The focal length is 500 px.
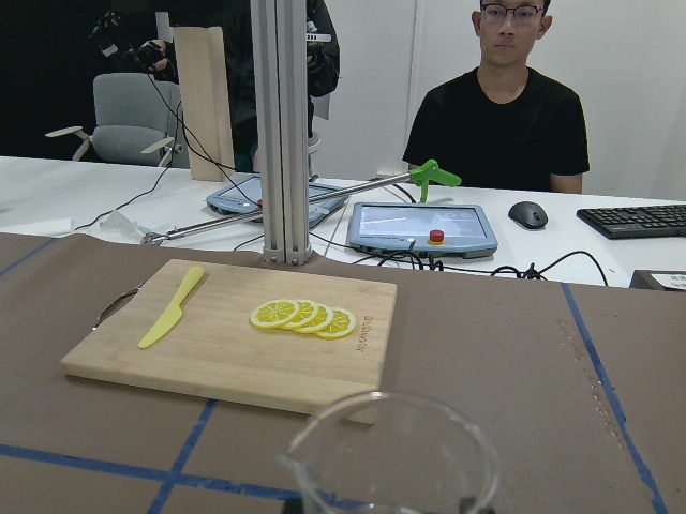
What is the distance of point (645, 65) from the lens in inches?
90.29

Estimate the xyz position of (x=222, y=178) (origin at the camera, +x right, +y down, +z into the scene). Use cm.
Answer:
(-34.2, -21.6, 139.3)

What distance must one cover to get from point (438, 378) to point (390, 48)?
7.214 ft

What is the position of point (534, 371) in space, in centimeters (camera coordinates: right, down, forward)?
(20.7, 12.6, 54.0)

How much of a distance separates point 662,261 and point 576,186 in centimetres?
45.8

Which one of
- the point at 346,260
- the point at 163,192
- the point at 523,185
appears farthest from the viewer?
the point at 523,185

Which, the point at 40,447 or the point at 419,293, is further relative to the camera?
the point at 419,293

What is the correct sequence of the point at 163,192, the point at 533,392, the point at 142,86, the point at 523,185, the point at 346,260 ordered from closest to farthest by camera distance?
the point at 533,392, the point at 346,260, the point at 163,192, the point at 523,185, the point at 142,86

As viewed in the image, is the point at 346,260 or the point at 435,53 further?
the point at 435,53

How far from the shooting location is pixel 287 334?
563 millimetres

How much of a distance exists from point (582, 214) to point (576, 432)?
2.779ft

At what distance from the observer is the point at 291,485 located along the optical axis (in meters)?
0.409

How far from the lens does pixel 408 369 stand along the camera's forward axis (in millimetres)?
538

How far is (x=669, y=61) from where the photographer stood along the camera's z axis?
2268 mm

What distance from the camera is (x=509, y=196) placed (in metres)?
1.321

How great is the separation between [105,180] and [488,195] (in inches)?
41.59

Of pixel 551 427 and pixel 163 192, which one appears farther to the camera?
pixel 163 192

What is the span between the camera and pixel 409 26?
2346 millimetres

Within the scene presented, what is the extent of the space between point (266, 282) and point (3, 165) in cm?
128.5

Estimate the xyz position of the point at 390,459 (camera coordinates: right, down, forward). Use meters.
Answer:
(0.027, 0.120, 0.290)

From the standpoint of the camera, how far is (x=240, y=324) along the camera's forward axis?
579 millimetres

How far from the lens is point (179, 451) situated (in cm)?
43.8

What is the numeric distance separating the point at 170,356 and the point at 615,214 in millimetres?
1066
